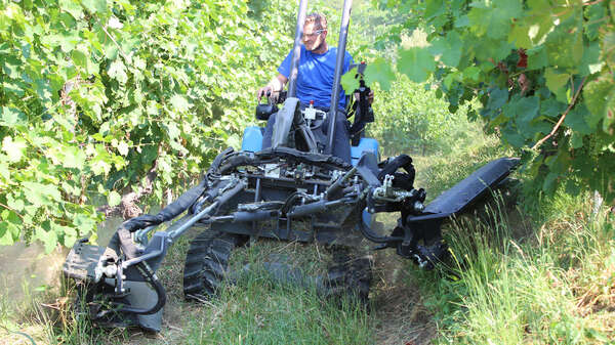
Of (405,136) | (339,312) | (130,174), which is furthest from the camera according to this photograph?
(405,136)

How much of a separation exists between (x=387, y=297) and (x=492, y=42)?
294 centimetres

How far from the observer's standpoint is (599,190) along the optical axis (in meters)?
2.46

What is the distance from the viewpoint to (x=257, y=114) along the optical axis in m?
5.32

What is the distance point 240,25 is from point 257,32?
3.54 feet

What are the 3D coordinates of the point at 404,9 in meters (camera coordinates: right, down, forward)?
(0.68, -1.15, 4.18)

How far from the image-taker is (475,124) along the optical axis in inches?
455

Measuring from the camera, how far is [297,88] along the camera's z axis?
19.8ft

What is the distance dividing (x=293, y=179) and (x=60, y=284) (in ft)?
5.73

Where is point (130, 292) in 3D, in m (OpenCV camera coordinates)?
(-1.08, 0.73, 3.62)

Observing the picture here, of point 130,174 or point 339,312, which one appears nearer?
point 339,312

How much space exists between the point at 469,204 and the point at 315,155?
3.68 ft

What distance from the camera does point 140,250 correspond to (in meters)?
3.21

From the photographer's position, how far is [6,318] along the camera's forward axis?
3760 millimetres

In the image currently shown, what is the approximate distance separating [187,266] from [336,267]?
3.52 feet

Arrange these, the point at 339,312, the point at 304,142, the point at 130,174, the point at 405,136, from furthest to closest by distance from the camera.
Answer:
the point at 405,136 → the point at 130,174 → the point at 304,142 → the point at 339,312

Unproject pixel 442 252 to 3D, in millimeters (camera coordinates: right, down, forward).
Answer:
(862, 511, 3793)

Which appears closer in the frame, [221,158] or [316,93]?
[221,158]

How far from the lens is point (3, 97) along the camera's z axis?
3.29 metres

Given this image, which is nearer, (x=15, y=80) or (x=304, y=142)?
(x=15, y=80)

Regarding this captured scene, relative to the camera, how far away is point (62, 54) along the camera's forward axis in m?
3.42

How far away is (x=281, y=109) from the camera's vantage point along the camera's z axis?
14.8 feet

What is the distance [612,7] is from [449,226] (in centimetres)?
283
